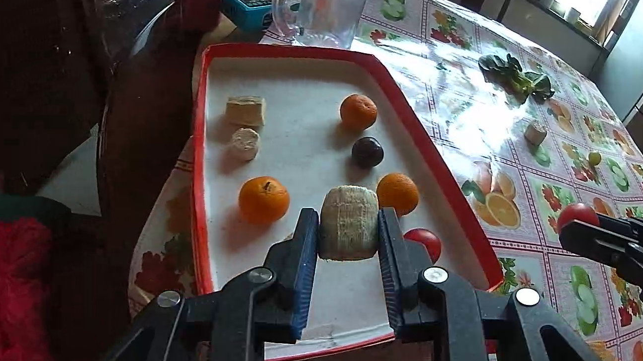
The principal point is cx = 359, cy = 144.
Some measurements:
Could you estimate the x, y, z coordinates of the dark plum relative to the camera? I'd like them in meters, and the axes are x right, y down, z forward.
(0.018, 0.012, 0.265)
